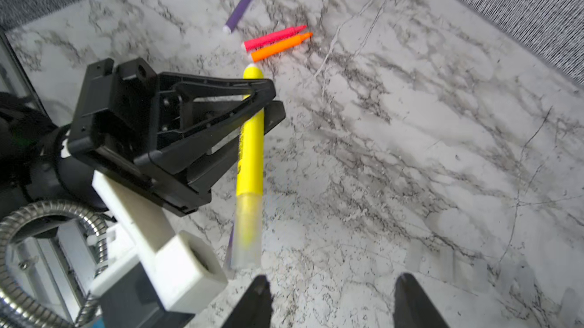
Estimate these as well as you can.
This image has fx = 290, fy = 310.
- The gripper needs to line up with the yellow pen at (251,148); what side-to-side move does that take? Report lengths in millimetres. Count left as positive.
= +55
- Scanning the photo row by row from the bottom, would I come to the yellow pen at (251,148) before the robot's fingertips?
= no
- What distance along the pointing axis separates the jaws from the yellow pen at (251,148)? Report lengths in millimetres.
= 99
